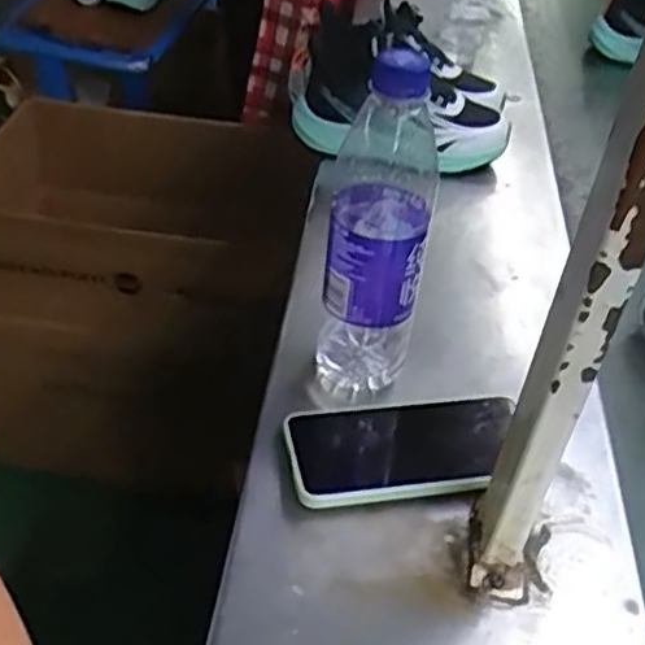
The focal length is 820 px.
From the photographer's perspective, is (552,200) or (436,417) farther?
(552,200)

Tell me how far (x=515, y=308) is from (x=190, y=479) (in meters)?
0.64

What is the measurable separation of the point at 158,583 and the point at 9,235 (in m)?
0.53

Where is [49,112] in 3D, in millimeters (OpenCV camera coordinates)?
(-414, -320, 1271)

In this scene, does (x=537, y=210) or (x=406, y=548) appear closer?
(x=406, y=548)

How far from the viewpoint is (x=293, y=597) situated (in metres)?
0.45

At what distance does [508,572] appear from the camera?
46.2 cm

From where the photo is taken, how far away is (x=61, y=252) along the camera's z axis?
1065 mm

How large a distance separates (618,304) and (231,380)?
2.626ft

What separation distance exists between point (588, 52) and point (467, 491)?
0.90 metres

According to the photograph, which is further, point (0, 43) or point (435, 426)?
point (0, 43)

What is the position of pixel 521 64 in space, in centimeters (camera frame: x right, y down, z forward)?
(25.2, -32.8, 104.5)

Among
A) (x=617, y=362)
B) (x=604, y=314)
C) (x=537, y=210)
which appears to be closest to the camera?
(x=604, y=314)

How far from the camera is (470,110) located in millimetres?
829

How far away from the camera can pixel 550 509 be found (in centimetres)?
50.1

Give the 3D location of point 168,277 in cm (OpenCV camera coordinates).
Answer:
(-20.3, -5.9, 108.8)

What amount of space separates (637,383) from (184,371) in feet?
2.15

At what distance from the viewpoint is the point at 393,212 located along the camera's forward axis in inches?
20.09

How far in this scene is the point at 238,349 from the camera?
107.5 centimetres

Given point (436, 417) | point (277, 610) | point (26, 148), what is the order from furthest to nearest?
point (26, 148) → point (436, 417) → point (277, 610)

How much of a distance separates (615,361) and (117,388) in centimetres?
74.9

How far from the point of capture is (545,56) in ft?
3.95

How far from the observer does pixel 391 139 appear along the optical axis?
1.502ft
